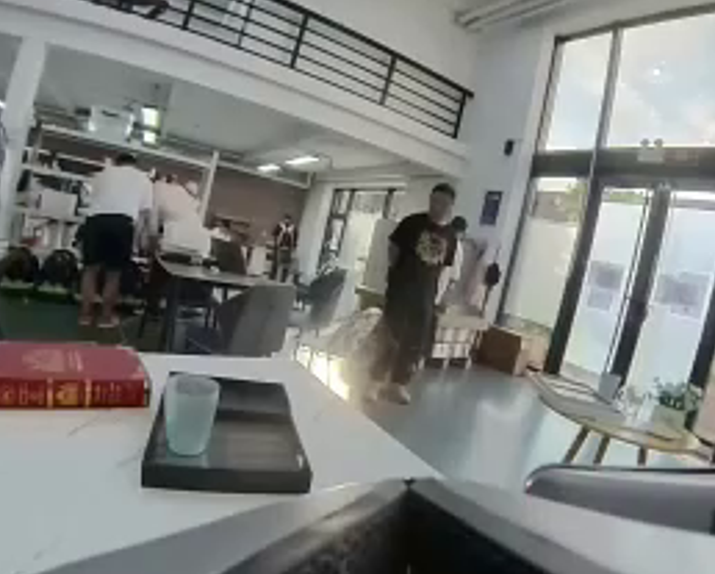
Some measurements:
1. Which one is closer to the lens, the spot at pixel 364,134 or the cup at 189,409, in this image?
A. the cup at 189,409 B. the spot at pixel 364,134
A. the cup at 189,409
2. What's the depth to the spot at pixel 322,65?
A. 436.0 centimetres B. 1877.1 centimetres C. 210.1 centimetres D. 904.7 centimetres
A. 436.0 centimetres
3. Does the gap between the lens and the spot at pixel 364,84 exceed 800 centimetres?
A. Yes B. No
B. No
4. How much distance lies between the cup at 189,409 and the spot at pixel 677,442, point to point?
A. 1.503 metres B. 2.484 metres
A. 1.503 metres
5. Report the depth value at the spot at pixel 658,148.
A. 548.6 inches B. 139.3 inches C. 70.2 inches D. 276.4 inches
B. 139.3 inches
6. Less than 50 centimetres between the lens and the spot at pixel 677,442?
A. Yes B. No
B. No
